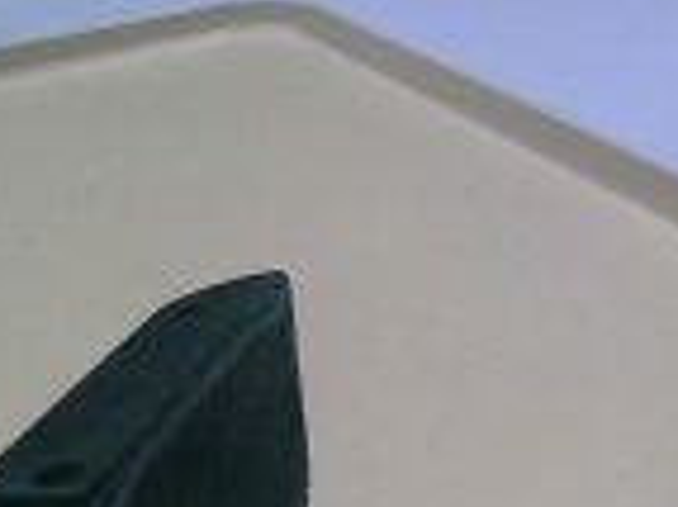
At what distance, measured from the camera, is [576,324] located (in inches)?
9.63

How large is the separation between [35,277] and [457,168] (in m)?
0.122

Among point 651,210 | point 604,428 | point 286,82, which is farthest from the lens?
point 286,82

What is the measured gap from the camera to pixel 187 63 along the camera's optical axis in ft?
1.414

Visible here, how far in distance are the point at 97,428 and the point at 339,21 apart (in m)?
0.372

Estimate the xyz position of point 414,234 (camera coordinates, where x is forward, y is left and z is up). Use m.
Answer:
(0.291, -0.022, 0.005)

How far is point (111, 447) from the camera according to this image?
72mm

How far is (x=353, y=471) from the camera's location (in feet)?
0.691

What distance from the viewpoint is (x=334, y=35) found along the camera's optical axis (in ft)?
1.418

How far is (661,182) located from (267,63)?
0.625 feet

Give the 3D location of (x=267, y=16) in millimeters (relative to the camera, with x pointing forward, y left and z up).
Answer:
(461, 27, 101)

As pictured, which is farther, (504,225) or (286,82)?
(286,82)

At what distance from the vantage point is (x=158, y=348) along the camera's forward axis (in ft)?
0.285

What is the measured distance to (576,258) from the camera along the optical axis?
27.1 cm

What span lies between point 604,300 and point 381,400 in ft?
0.208

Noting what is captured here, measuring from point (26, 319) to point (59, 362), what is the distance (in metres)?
0.023

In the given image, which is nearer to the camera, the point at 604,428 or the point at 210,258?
the point at 604,428

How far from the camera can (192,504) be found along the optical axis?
0.254 ft

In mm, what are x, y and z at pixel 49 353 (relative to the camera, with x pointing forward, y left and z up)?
(261, 64, -23)

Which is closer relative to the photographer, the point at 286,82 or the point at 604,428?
the point at 604,428

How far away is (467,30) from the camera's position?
0.452 meters

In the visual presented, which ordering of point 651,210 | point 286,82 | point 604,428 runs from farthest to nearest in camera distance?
1. point 286,82
2. point 651,210
3. point 604,428

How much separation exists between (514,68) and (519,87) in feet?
0.067
